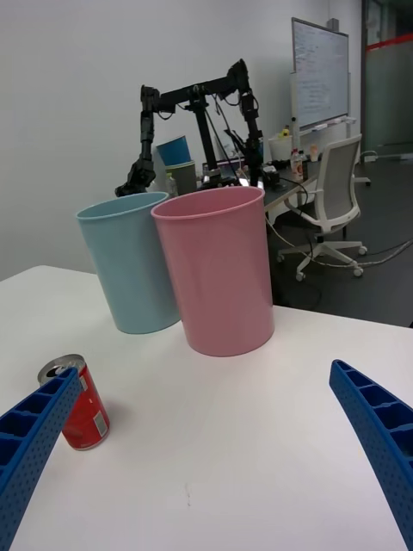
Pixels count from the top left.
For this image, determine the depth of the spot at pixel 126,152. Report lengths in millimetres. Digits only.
2009
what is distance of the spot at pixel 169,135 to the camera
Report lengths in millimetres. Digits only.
2269
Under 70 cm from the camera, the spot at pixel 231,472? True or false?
True.
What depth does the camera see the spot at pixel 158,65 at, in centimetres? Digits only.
214.6
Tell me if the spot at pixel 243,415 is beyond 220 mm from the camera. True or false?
True.
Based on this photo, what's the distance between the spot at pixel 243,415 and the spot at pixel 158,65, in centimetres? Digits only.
234.3
